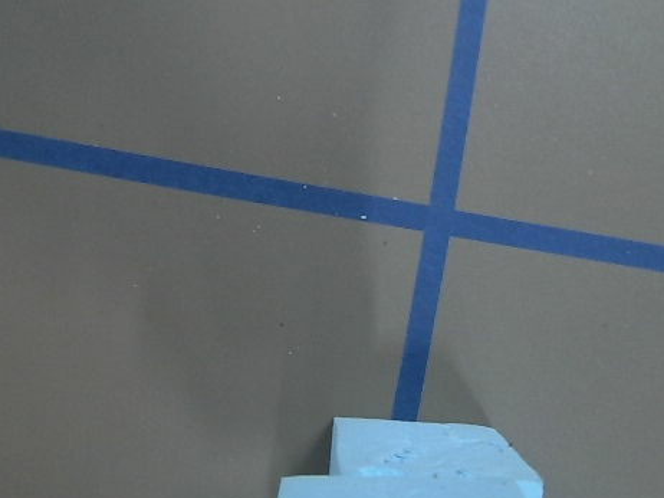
1. Report the depth value at point (398, 255). [centimeters]
25.0
2. If I'm looking through this camera, how far away is point (177, 98) in centimeters?
24.4
3. Determine whether point (577, 20) is located at a distance greater than 58 cm from the camera. Reply YES or NO.
NO
4. Tell me the distance from the viewpoint to point (591, 144). [centimeters]
25.2
5. What's the z-distance of point (3, 200) from the camera in centimeters?
24.3
6. What is the distance between the camera and point (406, 169) in centimeters?
24.9
